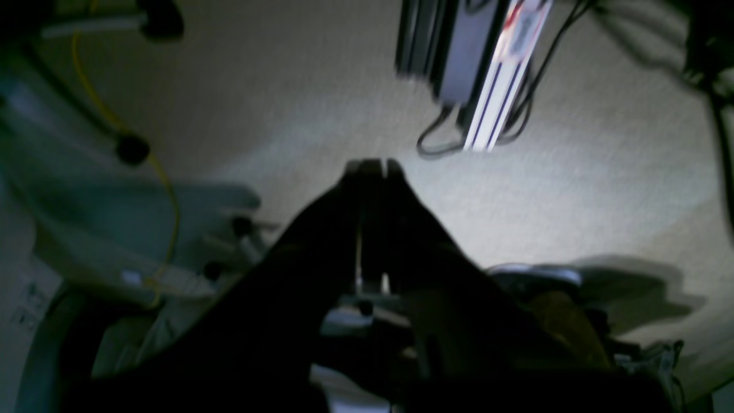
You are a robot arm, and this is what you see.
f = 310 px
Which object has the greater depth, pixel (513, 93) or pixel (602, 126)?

Pixel (602, 126) is further.

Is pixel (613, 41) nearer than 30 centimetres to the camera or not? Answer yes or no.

no

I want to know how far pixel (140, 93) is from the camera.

74.9 centimetres or so.

